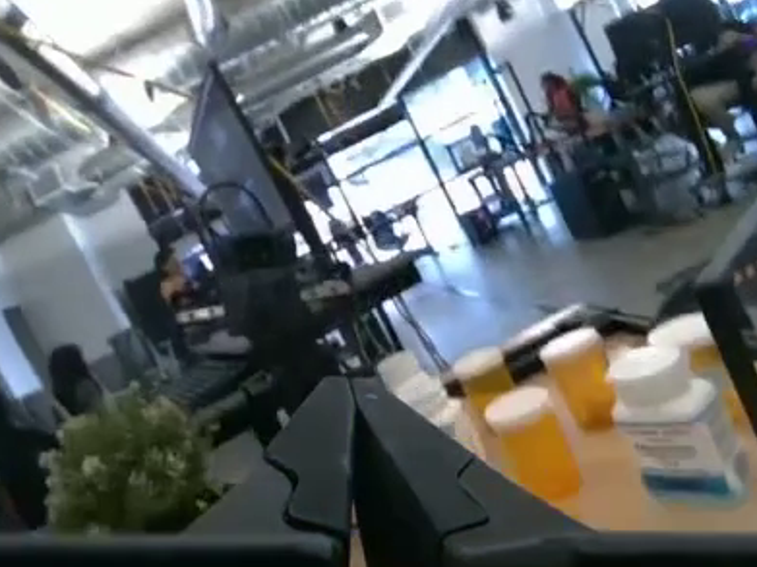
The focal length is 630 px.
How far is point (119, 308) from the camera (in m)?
4.41
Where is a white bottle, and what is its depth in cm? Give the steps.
Location: (672, 418)
Edges: (641, 349), (707, 502)
Span in pixels = √((707 − 641)² + (502 − 349)²) = 167 px
Real span ≈ 8.8 cm
Distance = focal length × real span ÷ span in pixels = 630 × 8.8 ÷ 167 = 33.2 cm
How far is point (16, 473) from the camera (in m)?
0.72
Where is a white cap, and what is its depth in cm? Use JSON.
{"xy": [651, 374], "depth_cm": 33.6}
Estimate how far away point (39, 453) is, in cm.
73.0
